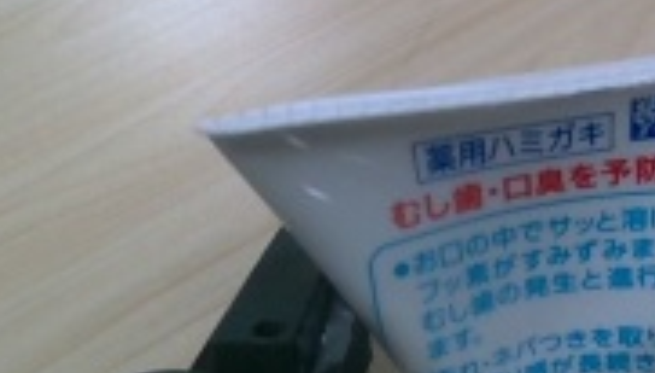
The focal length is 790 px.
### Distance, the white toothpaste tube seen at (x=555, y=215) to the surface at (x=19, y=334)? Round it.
Somewhere around 19 centimeters.

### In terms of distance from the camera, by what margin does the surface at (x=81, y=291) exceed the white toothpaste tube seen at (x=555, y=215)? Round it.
I'd say 16 centimeters.

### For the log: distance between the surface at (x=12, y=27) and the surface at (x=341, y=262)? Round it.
Around 26 centimeters.

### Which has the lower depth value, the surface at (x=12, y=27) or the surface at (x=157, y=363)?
I'd say the surface at (x=157, y=363).

